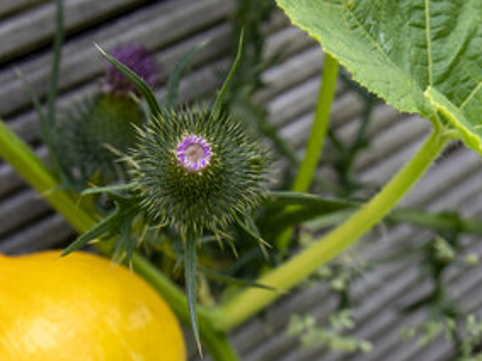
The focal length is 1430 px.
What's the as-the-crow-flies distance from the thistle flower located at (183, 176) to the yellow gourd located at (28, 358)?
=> Just about 8.3 centimetres.
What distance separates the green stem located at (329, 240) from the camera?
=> 52.8 centimetres from the camera.
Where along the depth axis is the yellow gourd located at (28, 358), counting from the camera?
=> 49.4 centimetres.
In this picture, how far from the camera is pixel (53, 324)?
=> 50.0 centimetres, roughly.
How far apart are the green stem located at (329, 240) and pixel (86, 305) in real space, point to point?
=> About 9.2 centimetres apart.
